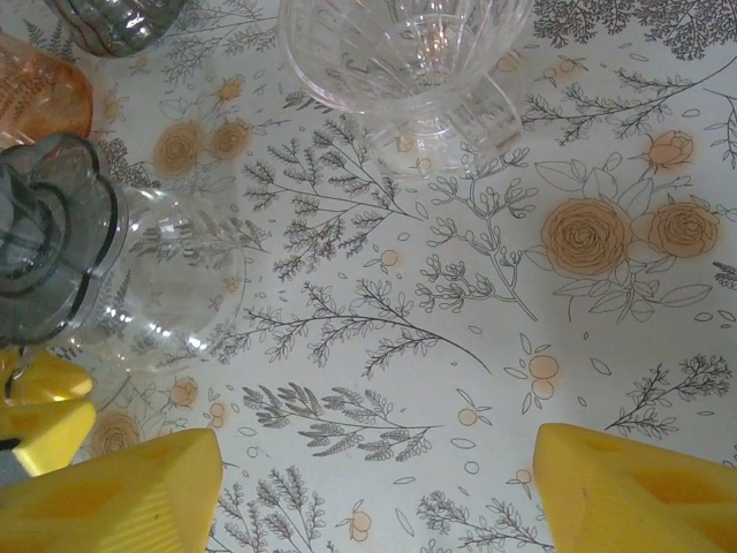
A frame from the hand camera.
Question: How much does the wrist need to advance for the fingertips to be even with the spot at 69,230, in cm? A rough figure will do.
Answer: 9 centimeters

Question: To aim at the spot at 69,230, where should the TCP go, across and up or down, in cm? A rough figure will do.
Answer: left 11 centimeters; up 2 centimeters

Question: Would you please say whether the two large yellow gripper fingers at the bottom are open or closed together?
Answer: Open, spread apart

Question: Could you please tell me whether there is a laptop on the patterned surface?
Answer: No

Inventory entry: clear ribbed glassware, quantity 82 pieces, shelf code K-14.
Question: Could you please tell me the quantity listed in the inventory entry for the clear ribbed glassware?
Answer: 82 pieces

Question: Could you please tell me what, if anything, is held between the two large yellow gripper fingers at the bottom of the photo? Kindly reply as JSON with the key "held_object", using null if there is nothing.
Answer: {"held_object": null}

